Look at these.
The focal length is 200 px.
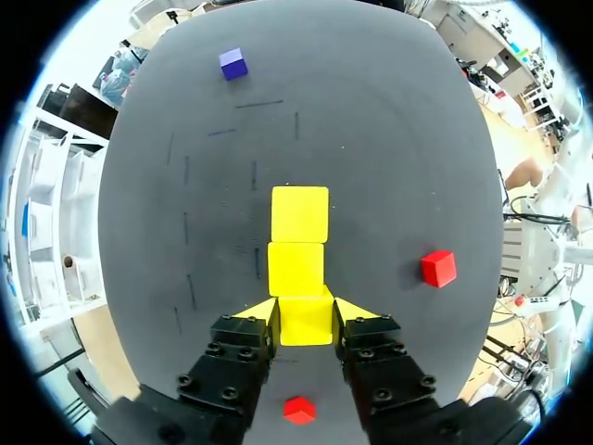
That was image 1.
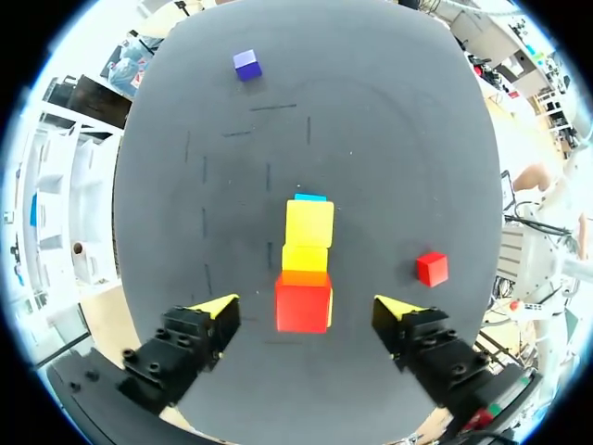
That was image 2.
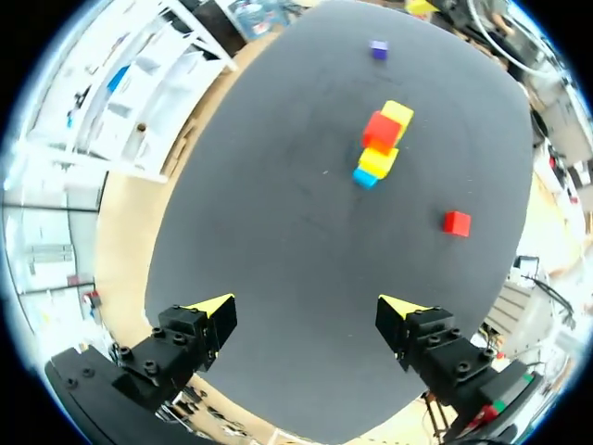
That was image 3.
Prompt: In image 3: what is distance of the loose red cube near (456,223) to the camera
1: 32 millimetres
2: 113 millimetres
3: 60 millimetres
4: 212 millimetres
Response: 4: 212 millimetres

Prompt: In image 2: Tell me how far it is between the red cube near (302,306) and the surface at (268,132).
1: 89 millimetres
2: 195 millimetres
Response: 2: 195 millimetres

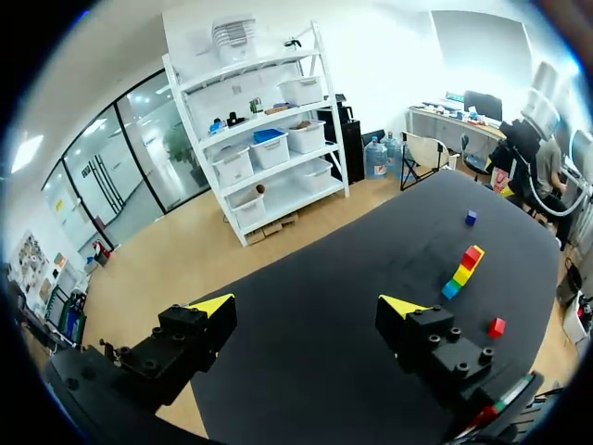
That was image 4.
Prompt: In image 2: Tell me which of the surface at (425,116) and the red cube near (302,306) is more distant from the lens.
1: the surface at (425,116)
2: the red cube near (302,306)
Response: 1: the surface at (425,116)

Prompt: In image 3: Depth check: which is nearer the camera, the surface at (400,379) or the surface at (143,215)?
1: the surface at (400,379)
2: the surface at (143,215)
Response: 1: the surface at (400,379)

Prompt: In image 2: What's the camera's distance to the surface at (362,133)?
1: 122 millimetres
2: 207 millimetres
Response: 2: 207 millimetres

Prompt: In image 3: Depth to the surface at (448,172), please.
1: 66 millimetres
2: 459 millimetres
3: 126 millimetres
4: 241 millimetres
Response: 4: 241 millimetres

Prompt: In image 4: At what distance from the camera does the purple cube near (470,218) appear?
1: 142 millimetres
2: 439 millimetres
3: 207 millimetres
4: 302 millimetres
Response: 2: 439 millimetres

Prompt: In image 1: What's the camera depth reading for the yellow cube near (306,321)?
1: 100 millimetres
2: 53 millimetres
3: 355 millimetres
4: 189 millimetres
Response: 1: 100 millimetres

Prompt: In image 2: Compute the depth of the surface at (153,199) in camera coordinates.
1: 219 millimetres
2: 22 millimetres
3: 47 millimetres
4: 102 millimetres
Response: 1: 219 millimetres

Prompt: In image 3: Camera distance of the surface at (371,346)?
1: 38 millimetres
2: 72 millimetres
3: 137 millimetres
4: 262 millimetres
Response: 4: 262 millimetres

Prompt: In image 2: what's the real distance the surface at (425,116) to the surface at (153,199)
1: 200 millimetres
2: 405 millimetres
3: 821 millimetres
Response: 2: 405 millimetres

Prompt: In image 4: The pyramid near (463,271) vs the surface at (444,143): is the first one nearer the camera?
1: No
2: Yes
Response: 2: Yes

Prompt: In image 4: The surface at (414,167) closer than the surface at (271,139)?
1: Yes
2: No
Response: 2: No

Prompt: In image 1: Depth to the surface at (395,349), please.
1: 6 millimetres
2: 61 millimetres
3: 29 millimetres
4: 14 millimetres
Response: 2: 61 millimetres

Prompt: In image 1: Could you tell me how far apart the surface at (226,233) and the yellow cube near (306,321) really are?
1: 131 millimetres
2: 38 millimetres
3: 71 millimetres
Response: 1: 131 millimetres

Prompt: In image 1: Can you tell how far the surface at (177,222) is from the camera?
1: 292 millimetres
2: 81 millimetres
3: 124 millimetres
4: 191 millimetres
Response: 4: 191 millimetres

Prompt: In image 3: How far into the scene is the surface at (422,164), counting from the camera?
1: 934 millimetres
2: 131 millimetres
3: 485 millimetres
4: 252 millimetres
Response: 4: 252 millimetres

